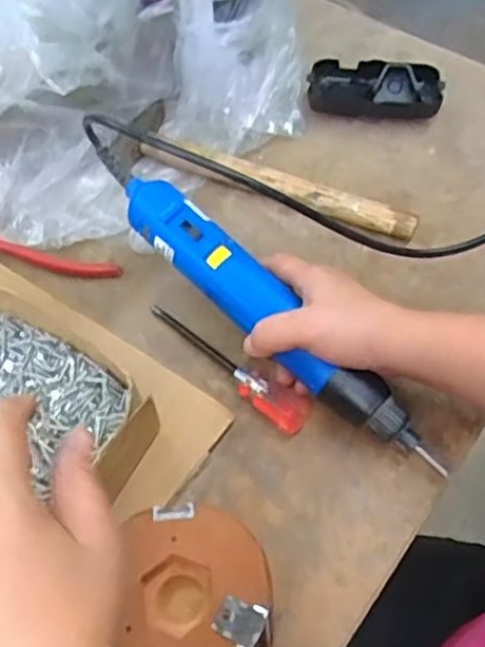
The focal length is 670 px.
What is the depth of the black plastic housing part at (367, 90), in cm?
57.4
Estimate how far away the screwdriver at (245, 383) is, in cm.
44.6
